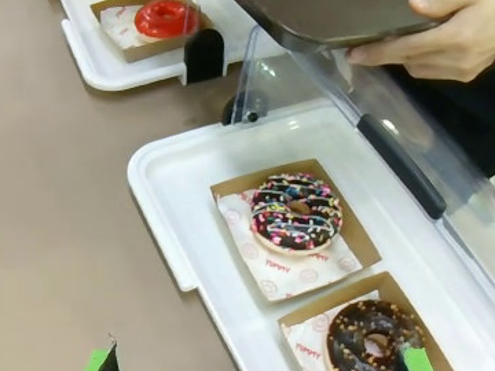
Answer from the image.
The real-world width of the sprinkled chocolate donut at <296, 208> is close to 9.1 centimeters.
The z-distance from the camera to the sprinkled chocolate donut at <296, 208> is 49.7 centimeters.
